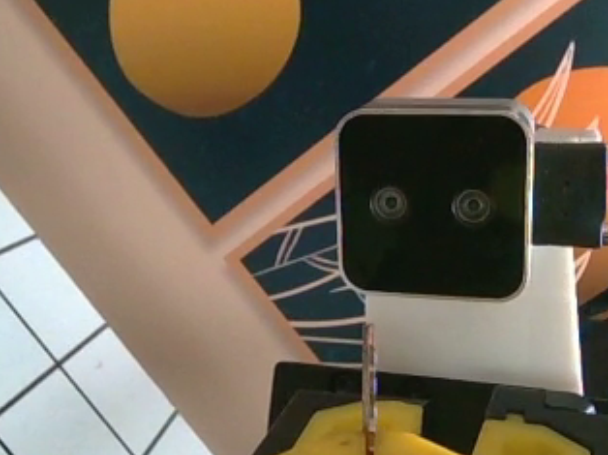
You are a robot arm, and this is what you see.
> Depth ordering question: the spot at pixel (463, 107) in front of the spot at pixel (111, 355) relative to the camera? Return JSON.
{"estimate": true}
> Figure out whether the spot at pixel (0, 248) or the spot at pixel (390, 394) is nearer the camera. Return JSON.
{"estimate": "spot at pixel (390, 394)"}
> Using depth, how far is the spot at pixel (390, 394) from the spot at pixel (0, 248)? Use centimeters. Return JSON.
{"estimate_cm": 53.8}
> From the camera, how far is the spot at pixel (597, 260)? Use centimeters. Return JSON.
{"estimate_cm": 68.8}
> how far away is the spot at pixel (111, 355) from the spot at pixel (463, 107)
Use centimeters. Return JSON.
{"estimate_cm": 57.1}
